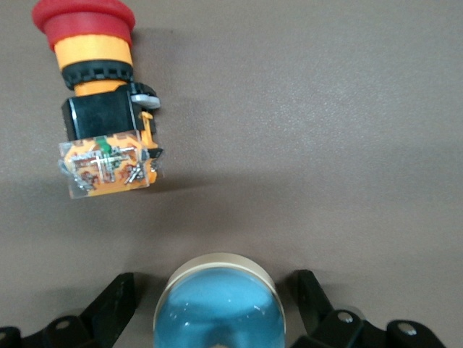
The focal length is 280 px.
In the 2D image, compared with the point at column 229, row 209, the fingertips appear lower.
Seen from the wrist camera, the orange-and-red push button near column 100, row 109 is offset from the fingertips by 4.1 centimetres left.
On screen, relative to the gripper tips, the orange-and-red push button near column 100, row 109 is higher.
